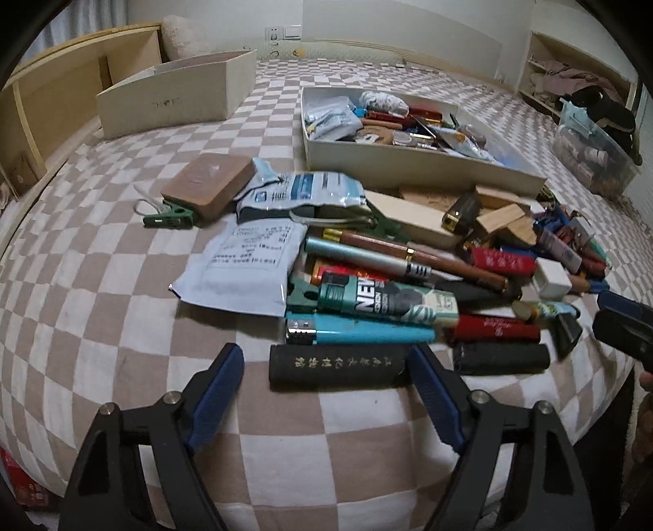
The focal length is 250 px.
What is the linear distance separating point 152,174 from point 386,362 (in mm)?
307

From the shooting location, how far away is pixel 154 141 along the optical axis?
292 millimetres

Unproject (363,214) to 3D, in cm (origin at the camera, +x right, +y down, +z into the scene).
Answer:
(2.8, -4.9, 17.8)

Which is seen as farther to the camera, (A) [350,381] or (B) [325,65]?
(B) [325,65]

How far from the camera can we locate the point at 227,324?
0.426 feet

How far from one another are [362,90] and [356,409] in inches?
18.55

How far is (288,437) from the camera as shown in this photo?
0.332 ft

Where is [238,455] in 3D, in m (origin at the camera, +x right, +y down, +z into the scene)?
(-0.041, 0.083, 0.093)

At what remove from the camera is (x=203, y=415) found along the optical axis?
6.8cm

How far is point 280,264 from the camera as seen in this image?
137 millimetres

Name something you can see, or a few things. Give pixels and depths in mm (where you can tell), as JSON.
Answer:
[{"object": "black tube", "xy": [337, 366], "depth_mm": 114}, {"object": "bed", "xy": [102, 286]}, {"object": "tray", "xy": [408, 163], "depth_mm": 206}, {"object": "box", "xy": [176, 102], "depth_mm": 306}]

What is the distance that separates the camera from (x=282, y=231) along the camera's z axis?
0.161 meters

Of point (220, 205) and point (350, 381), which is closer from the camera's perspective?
point (350, 381)

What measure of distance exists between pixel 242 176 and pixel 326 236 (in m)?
0.089

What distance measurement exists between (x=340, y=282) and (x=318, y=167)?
5.00 inches

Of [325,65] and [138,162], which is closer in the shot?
[138,162]

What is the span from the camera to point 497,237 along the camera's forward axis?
0.627 ft

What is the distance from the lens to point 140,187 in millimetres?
209
